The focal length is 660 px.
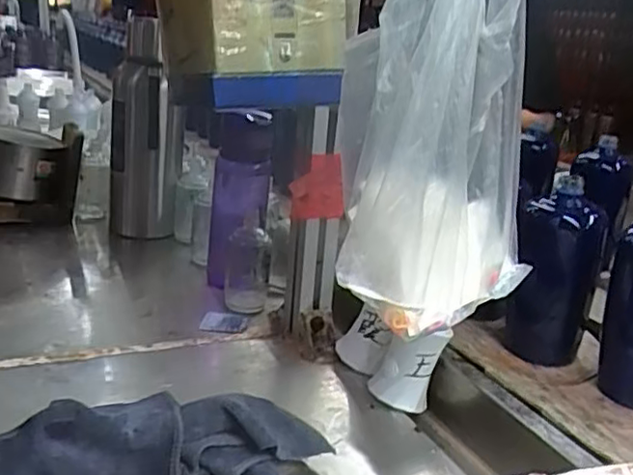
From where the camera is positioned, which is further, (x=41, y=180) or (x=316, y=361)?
(x=41, y=180)

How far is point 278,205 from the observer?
3.225ft

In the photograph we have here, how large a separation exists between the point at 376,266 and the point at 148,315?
40.6cm

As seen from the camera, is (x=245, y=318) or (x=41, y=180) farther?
(x=41, y=180)

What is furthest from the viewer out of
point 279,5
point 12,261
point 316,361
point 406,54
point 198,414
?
point 12,261

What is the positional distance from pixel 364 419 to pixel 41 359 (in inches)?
12.69

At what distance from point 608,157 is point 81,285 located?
75.0cm

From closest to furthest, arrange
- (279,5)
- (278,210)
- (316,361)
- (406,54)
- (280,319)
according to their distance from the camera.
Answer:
(406,54) < (279,5) < (316,361) < (280,319) < (278,210)

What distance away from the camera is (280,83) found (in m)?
0.638

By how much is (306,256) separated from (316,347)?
0.330 ft

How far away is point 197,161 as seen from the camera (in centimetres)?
112.9

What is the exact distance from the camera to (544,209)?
0.666 m

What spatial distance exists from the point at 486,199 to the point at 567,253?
7.95 inches

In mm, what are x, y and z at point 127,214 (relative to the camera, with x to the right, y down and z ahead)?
(-303, -36, 1055)

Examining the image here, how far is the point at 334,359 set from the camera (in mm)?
709

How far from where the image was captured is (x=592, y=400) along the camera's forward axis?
61.9 cm

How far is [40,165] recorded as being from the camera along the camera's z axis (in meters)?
0.986

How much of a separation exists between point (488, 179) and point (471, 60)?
0.101 m

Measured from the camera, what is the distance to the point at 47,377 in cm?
63.6

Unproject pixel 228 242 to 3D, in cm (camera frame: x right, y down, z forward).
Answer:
(-11.0, 0.7, 81.7)

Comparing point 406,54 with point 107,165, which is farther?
point 107,165

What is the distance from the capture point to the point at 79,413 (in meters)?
0.479

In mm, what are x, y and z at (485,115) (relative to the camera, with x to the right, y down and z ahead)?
(122, -88, 472)
